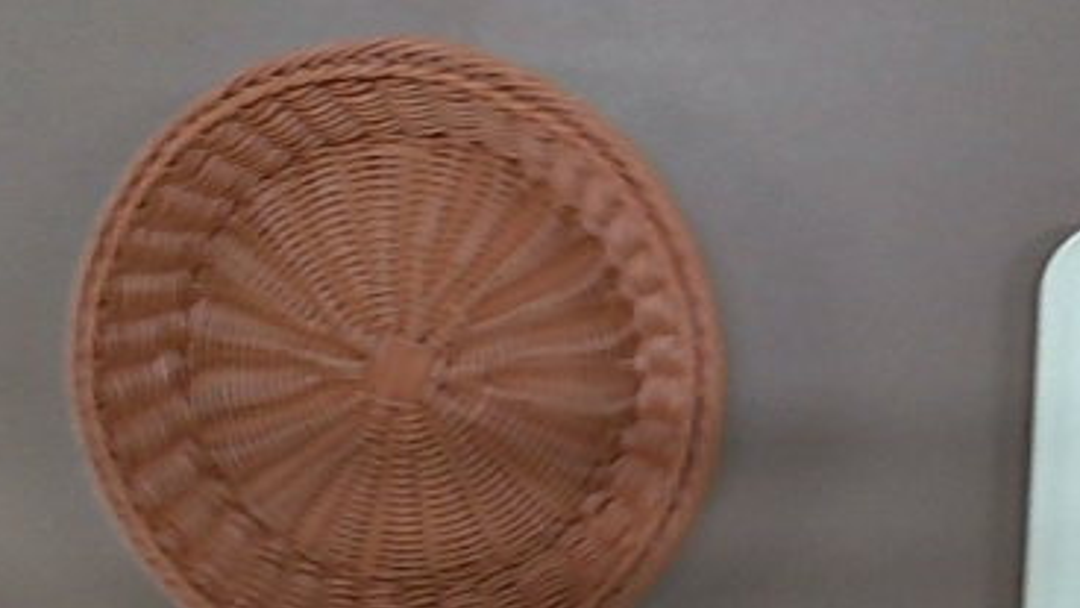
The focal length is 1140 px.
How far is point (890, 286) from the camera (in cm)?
53.5
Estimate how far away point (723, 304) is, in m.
0.541
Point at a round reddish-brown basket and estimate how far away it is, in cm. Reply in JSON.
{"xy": [400, 353], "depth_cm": 54.1}
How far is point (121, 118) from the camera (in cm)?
54.5
